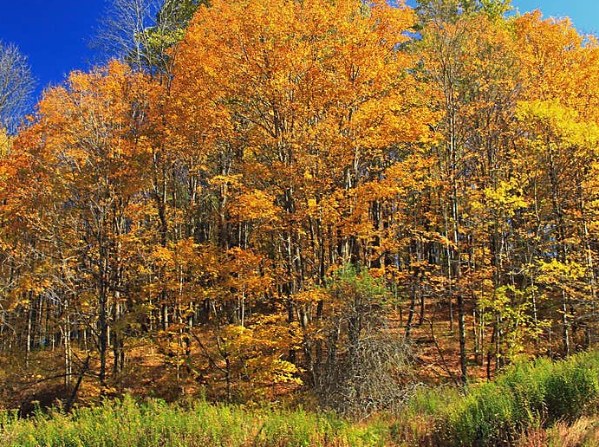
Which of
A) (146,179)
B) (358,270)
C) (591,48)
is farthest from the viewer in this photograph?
(591,48)

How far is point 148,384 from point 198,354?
194cm

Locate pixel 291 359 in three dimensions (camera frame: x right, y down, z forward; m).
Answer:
(-0.25, 4.26, 15.25)

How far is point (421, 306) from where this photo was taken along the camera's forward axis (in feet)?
66.9

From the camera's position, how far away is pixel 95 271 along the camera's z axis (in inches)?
578

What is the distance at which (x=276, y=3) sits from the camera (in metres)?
14.7

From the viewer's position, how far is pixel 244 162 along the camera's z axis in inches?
613

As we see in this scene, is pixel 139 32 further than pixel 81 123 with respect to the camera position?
Yes

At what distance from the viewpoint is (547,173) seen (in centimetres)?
1726

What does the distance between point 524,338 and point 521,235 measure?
3.58 m

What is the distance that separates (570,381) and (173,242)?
1283cm

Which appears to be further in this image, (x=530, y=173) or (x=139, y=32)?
(x=139, y=32)

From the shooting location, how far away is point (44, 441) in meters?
6.70

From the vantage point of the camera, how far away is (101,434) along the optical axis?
6.73 metres

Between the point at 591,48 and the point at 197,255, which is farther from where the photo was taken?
the point at 591,48

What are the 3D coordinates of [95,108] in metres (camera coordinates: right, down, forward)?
(-6.37, -3.58, 15.05)

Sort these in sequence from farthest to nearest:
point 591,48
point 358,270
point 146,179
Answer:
point 591,48, point 146,179, point 358,270

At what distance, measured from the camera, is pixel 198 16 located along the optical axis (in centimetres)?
1839

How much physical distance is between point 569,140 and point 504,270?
4.74 metres

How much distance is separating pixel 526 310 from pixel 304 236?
29.0 feet

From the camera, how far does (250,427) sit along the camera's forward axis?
6821 mm

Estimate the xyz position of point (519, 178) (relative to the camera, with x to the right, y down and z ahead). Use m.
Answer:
(7.46, -1.51, 16.97)

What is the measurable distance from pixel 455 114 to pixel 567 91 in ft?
15.7
